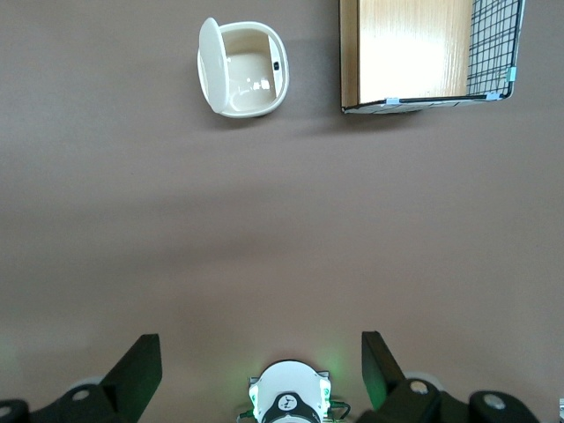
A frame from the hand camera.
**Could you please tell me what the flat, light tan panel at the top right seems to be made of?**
It seems to be made of wood, or a material with a wood-like finish.

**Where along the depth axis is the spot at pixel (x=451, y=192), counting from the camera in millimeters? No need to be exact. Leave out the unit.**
689

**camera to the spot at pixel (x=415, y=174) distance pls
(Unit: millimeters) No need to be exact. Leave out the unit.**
680

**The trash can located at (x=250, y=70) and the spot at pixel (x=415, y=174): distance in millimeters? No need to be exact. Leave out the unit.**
376

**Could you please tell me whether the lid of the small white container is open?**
Yes, it is open.

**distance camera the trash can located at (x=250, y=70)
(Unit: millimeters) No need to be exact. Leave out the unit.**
604

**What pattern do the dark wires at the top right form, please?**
A grid pattern.

